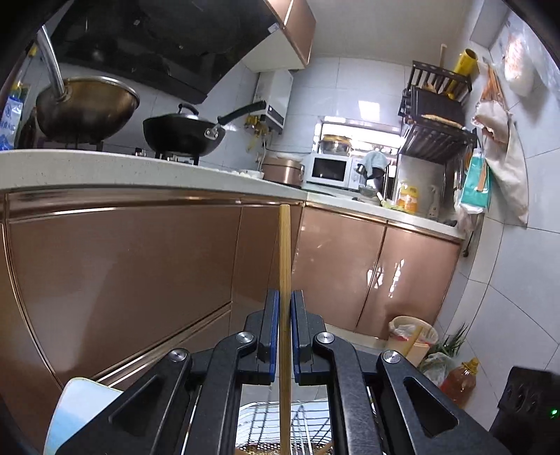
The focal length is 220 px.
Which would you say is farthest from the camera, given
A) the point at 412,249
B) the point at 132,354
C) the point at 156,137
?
the point at 412,249

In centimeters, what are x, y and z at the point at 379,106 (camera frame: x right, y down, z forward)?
(76.7, -107.0, 139.1)

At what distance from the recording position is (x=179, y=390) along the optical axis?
5.2 cm

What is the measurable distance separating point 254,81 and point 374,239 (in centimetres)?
135.9

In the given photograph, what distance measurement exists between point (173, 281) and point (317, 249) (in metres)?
0.851

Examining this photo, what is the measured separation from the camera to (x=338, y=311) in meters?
1.149

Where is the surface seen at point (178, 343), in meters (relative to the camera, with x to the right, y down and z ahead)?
(-0.263, 0.261, 0.442)

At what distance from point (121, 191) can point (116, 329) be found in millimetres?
244

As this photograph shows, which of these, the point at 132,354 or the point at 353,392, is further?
the point at 132,354

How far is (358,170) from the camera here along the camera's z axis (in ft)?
4.121

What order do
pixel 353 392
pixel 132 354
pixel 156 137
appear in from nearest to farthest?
pixel 353 392 → pixel 132 354 → pixel 156 137

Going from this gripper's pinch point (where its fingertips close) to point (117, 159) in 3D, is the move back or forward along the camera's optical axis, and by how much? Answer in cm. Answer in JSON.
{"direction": "forward", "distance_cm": 9.6}

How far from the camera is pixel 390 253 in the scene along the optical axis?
1.004 metres

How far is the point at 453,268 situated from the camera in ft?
2.861

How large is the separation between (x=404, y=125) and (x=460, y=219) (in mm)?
828

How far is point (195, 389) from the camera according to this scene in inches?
2.53

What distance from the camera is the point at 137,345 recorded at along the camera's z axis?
1.059 feet

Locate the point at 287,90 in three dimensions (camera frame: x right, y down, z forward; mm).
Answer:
(20, -1186, 1438)

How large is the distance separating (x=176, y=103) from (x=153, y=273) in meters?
0.887

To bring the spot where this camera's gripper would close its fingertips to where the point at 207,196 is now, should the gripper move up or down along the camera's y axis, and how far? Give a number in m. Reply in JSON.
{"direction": "up", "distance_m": 0.129}

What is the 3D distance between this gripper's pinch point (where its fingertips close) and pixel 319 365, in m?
0.061

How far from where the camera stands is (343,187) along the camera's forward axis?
153.0cm

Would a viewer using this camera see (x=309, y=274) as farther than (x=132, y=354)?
Yes

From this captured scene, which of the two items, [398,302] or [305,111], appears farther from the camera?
[305,111]

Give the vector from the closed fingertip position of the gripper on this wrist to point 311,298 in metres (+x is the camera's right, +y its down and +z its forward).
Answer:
(0.155, 0.308, 1.071)

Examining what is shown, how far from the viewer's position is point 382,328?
3.467 ft

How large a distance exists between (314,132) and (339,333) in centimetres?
149.5
